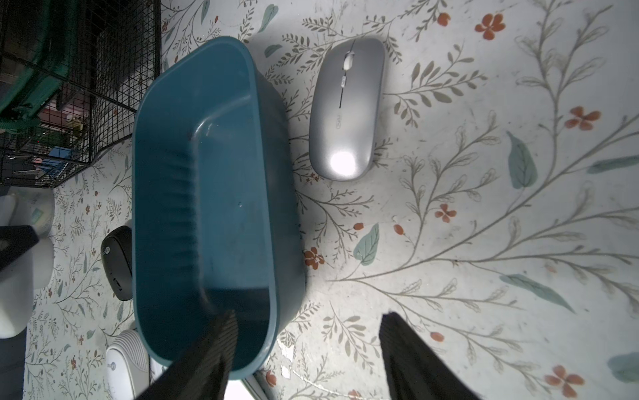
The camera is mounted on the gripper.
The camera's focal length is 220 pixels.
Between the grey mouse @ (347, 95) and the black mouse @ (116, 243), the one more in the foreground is the grey mouse.
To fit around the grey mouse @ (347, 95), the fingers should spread 5.6 centimetres.
